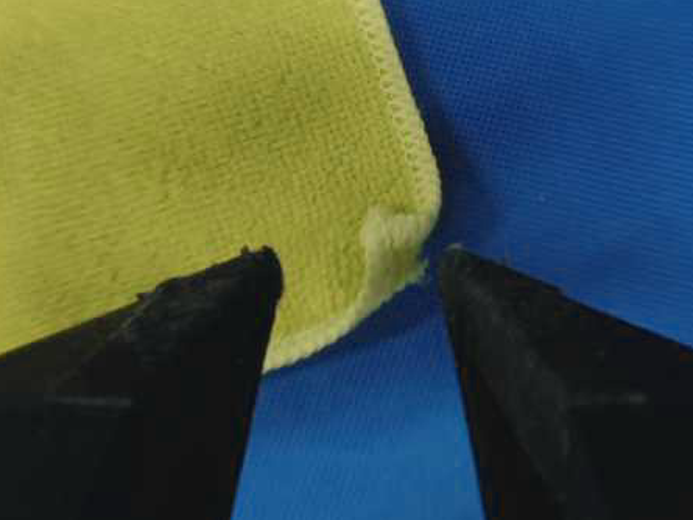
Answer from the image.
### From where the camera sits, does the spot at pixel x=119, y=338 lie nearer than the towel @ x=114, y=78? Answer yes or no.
Yes

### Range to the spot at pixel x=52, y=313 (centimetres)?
Depth: 21.6 centimetres.

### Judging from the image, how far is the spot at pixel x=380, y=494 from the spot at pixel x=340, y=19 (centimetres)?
The distance is about 10.5 centimetres.

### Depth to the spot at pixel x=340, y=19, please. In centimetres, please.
22.5 centimetres.

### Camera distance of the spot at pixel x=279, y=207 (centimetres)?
22.0 centimetres.

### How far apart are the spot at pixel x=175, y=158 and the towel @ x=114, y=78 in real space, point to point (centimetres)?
Approximately 2.3 centimetres.

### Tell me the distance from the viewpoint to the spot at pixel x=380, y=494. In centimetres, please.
The camera is 22.3 centimetres from the spot at pixel x=380, y=494.

